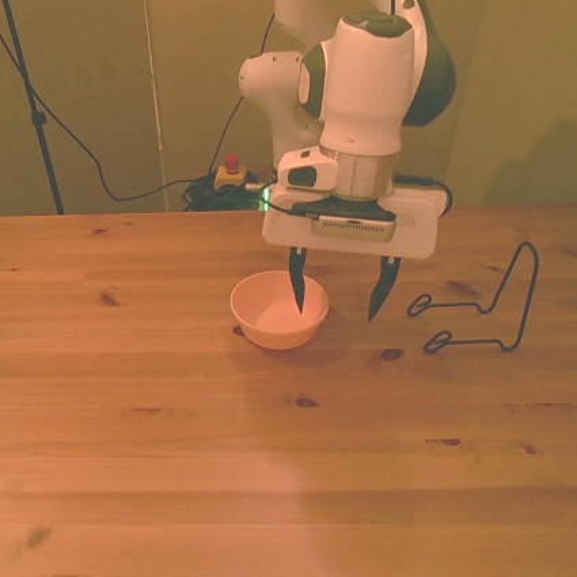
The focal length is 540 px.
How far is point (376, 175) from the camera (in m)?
0.563
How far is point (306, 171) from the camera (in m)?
0.583
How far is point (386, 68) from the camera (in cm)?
51.5
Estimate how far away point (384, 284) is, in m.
0.647
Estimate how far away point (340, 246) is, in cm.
62.9
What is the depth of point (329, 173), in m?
0.572
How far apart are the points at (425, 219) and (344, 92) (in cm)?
17.1
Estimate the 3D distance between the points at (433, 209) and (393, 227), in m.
0.046
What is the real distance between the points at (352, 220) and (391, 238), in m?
0.049
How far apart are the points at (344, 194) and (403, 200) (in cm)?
7.0
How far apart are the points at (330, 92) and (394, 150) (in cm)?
9.0
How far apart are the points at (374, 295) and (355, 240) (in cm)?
8.0
